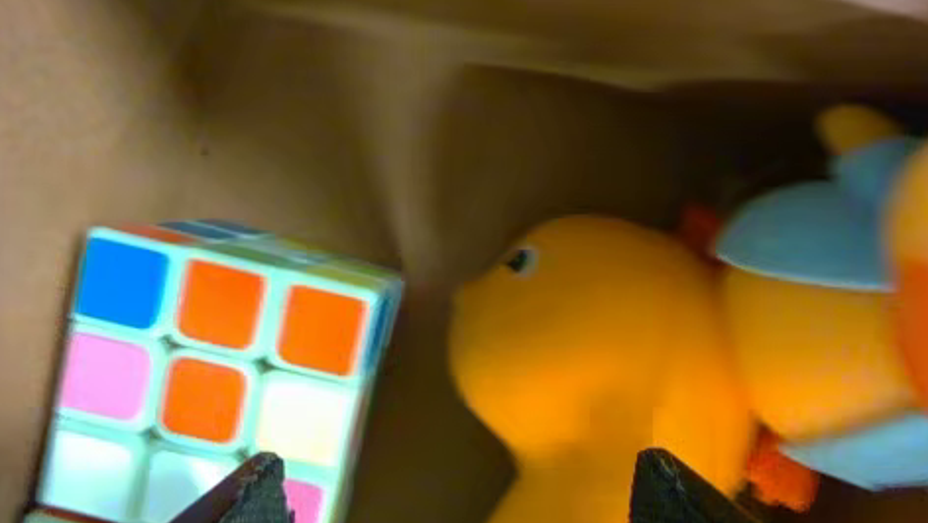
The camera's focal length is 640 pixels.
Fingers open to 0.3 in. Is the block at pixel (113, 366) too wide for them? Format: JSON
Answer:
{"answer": true}
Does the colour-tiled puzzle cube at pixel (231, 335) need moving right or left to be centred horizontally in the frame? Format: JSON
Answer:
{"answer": "right"}
